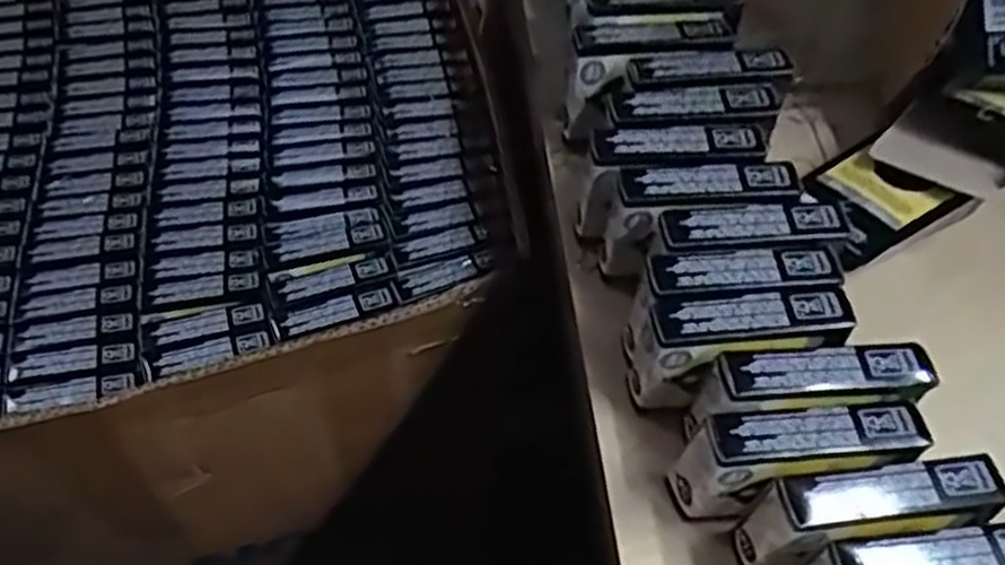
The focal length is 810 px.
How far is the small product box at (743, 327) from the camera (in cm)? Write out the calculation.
Opposite edges: (625, 349), (852, 330)
Actual span ≈ 9.0 cm
Span in pixels = √((852 - 625)² + (349 - 330)²) = 228 px
Depth = focal length · actual span / span in pixels = 810 · 9.0 / 228 = 32.0 cm
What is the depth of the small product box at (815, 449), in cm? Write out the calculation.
Opposite edges: (668, 486), (916, 408)
Actual span ≈ 9.6 cm
Span in pixels = √((916 - 668)² + (486 - 408)²) = 260 px
Depth = focal length · actual span / span in pixels = 810 · 9.6 / 260 = 29.9 cm
